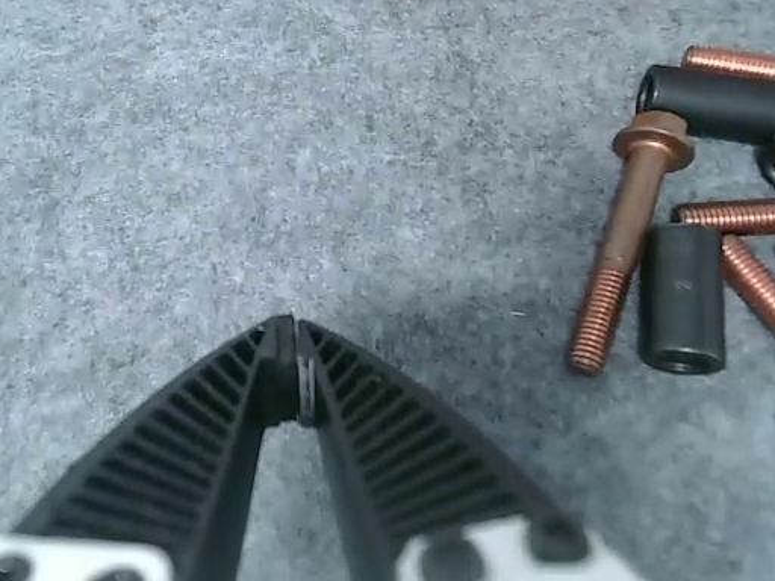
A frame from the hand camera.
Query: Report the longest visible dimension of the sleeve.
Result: 3.7 cm.
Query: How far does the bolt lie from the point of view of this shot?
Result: 17.6 cm.
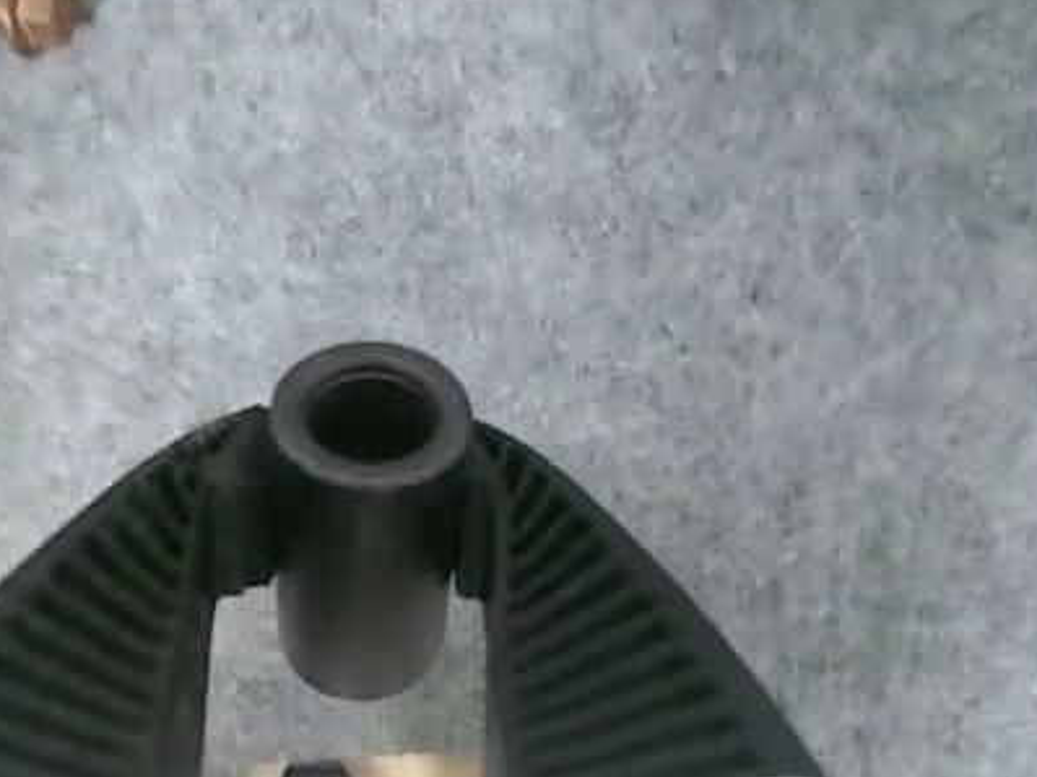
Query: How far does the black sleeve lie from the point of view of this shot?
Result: 12.4 cm.
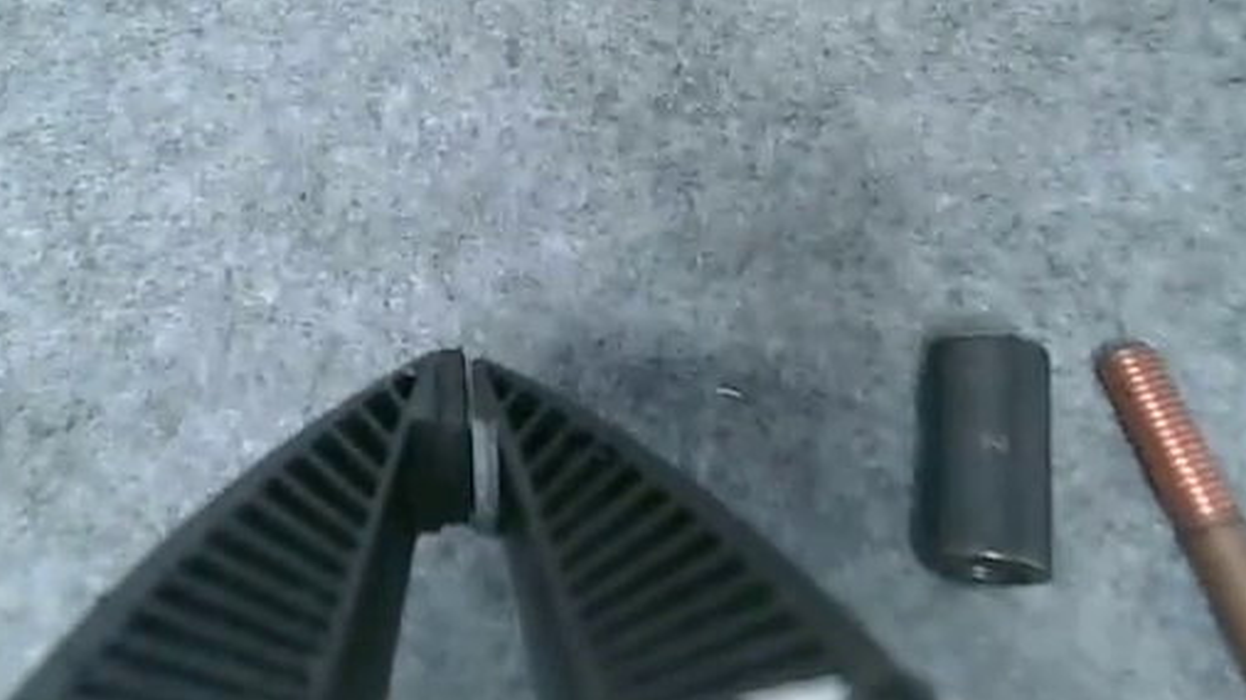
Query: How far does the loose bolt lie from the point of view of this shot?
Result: 16.4 cm.
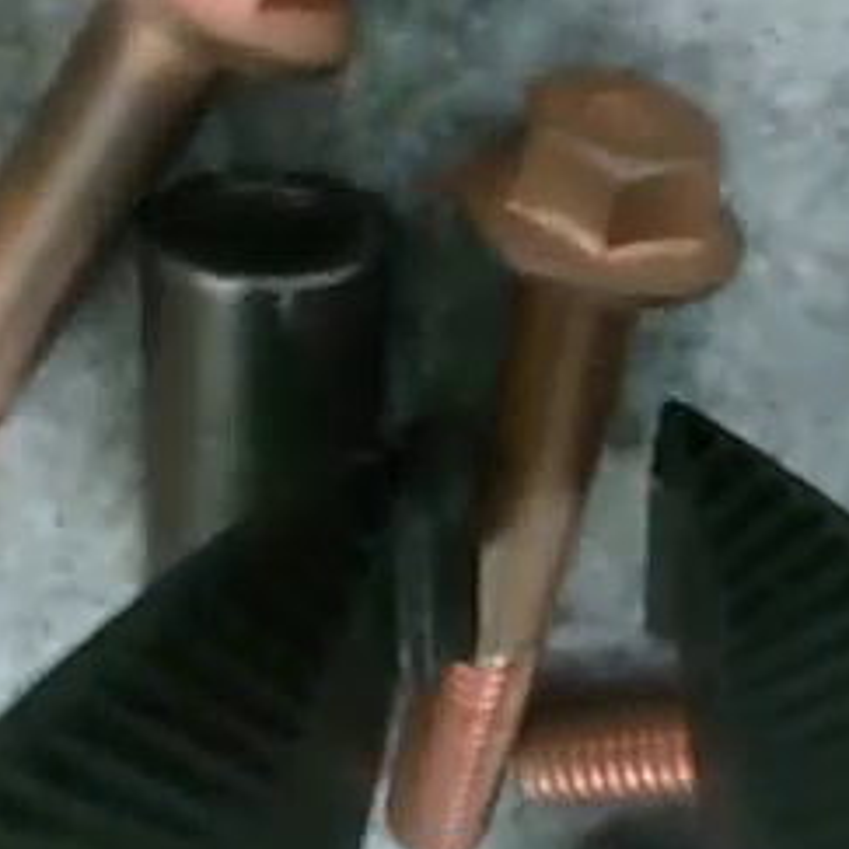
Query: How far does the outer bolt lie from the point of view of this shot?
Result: 11.1 cm.
